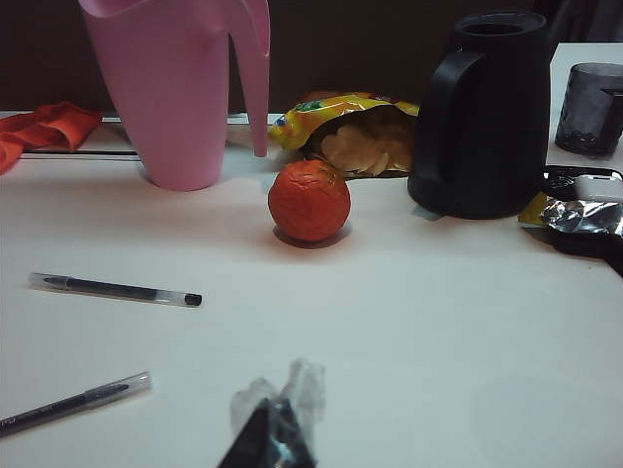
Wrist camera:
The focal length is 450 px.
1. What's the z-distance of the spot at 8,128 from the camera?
Approximately 67.1 centimetres.
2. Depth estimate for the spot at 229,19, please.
Somewhere near 39.9 centimetres.
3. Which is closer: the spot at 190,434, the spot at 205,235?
The spot at 190,434 is closest.
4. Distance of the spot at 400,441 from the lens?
Around 25.2 centimetres.
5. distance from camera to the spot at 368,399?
About 27.7 centimetres.
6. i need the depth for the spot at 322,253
Maybe 41.7 centimetres.
